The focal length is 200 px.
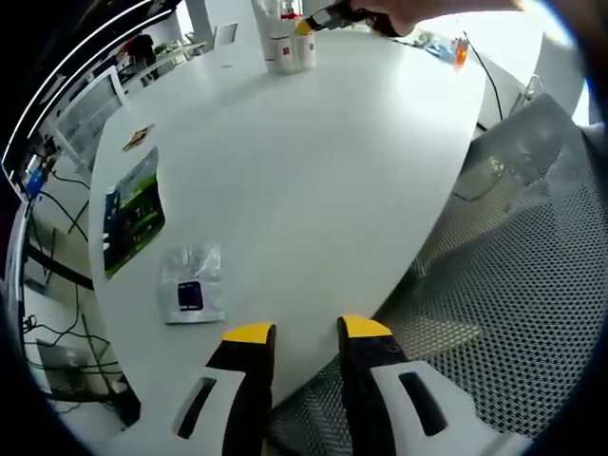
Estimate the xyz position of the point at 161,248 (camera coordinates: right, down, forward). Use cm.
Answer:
(-13.6, 1.9, 15.0)

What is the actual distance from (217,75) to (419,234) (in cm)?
53.8

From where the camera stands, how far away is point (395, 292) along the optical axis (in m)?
0.128

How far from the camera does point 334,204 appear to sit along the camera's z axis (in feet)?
0.524

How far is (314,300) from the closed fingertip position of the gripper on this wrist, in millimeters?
8

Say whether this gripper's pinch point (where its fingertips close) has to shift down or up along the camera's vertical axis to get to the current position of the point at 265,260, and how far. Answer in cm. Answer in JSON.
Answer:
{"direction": "up", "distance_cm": 2.7}

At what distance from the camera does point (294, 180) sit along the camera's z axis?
17.3 centimetres

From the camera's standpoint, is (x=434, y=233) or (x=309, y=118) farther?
(x=309, y=118)

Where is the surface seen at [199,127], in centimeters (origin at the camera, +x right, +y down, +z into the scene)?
(-15.6, -14.4, 23.2)

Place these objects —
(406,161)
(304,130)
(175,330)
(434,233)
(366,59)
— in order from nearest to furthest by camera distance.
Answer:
(175,330) < (434,233) < (406,161) < (304,130) < (366,59)

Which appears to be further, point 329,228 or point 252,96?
point 252,96

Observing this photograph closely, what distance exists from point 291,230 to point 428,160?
0.540 feet

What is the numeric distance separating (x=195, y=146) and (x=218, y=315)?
0.663 feet

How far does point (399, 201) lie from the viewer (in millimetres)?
159

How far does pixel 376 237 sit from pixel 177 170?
0.223 meters

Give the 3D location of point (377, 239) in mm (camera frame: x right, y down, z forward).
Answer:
(52, 9, 145)

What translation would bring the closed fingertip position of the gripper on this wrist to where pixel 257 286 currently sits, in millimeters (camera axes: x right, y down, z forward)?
(-32, -10, 9)

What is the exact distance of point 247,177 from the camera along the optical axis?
0.178m

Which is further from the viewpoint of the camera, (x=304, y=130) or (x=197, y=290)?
(x=304, y=130)

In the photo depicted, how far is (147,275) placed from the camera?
0.138 meters

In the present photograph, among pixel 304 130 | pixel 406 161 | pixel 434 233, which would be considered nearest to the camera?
pixel 434 233

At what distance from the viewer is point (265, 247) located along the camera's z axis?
0.480 ft

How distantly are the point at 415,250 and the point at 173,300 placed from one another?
0.642 feet

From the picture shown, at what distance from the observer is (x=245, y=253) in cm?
14.5

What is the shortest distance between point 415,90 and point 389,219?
0.301 meters

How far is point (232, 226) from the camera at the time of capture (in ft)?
0.510

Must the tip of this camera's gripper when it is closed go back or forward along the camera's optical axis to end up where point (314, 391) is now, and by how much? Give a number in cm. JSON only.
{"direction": "back", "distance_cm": 2.4}
